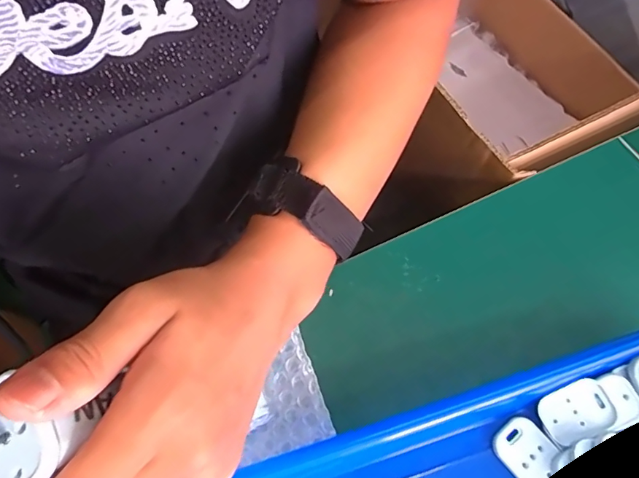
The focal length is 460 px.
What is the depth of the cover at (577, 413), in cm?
27.1
